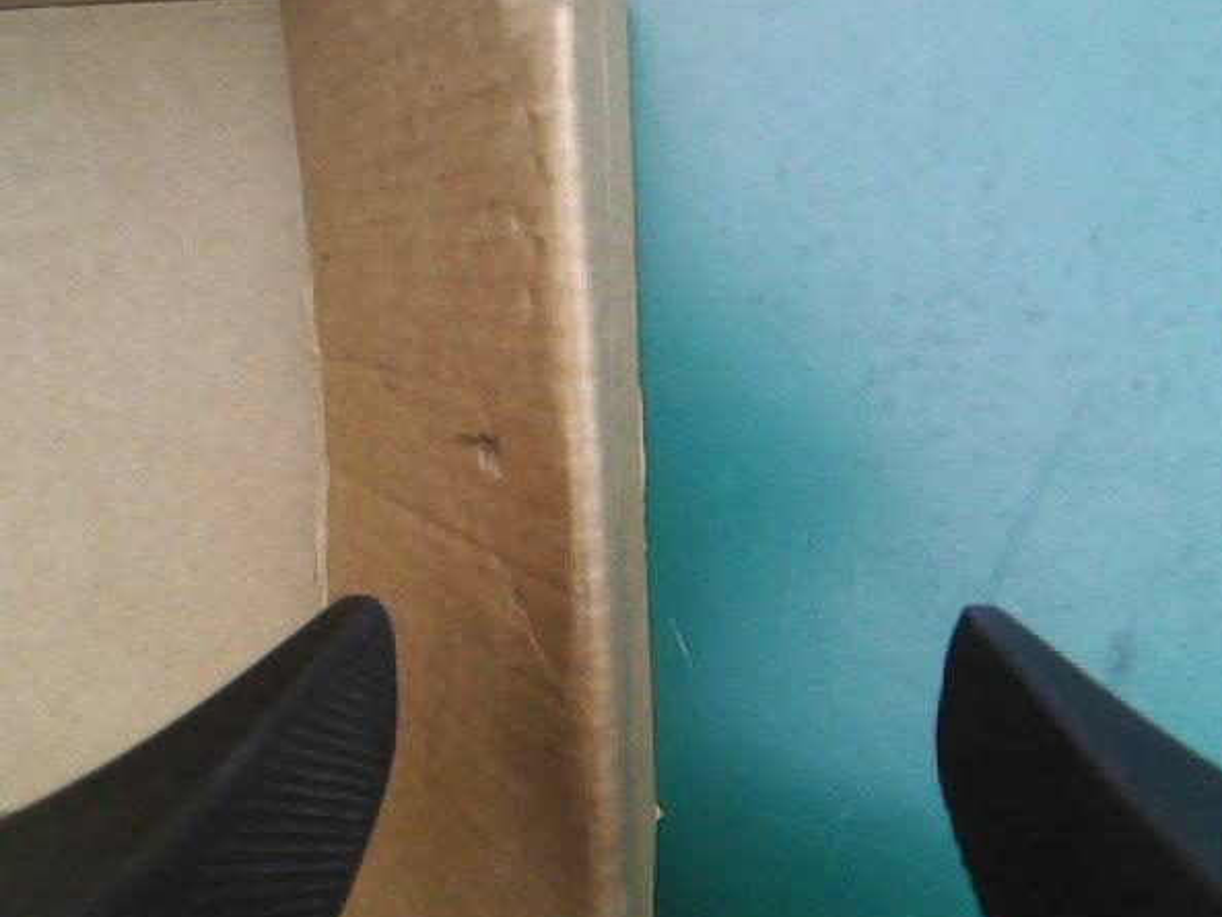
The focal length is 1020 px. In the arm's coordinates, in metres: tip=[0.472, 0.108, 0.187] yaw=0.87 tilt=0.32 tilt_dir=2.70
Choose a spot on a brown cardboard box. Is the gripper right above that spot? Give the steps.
Brown cardboard box: at (190, 499)
Where the gripper would land: (699, 527)
Gap right in the picture ≈ -0.110 m
Gap up in the picture ≈ 0.004 m
Picture right, in the arm's axes = (cos(yaw), sin(yaw)) = (cos(0.87), sin(0.87)) = (0.645, 0.764)
Picture up, in the arm's axes = (-sin(yaw), cos(yaw)) = (-0.764, 0.645)
Move = gap right · picture right + gap up · picture up = -0.110 · (0.645, 0.764) + 0.004 · (-0.764, 0.645) = (-0.074, -0.081) m
New position = tip + move = (0.472, 0.108) + (-0.074, -0.081) = (0.398, 0.027) m
Length of the move = √((-0.074)² + (-0.081)²) = 0.110 m
Lined up (within 0.02 m)? 0.110 ≥ 0.02, so no
